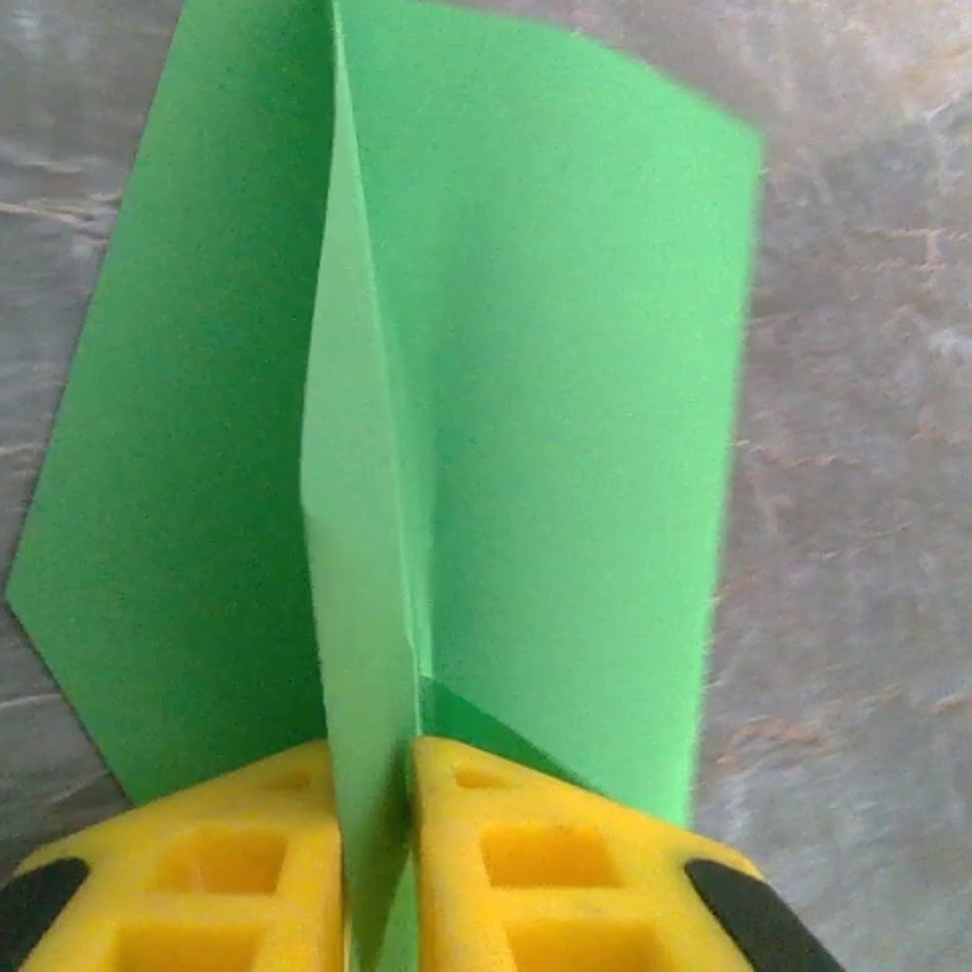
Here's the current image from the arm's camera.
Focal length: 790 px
Operator: How far should the end effector advance along its axis to be level with the green sheet located at column 410, row 349?
Robot: Approximately 0.044 m.
Operator: Is the closest approach of the TCP's axis to the green sheet located at column 410, row 349 within 0.05 m? (yes/no)
Robot: Yes.
